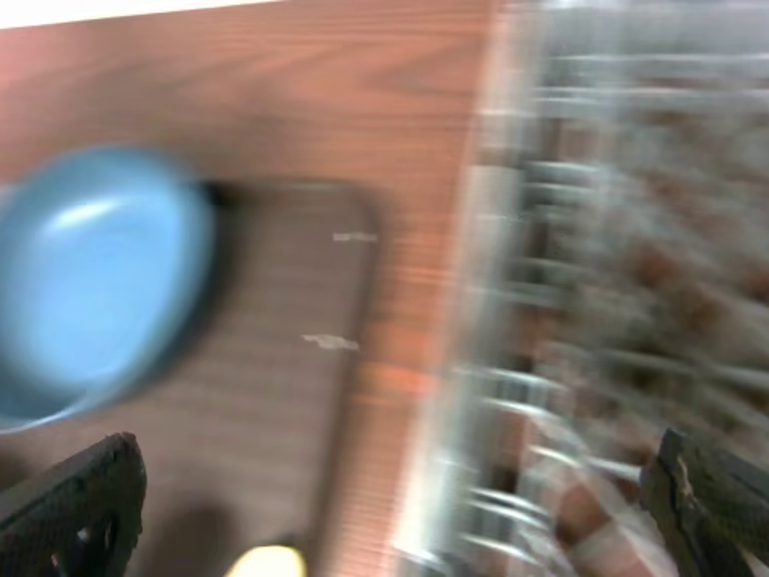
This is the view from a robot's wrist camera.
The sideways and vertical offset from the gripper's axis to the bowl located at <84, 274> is 23.4 cm to the left and 8.4 cm down.
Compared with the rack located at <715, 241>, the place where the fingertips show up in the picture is lower.
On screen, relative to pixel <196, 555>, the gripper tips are higher.
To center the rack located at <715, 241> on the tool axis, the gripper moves 17.6 cm to the right and 2.3 cm down.
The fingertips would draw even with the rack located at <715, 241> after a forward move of 19.6 cm.
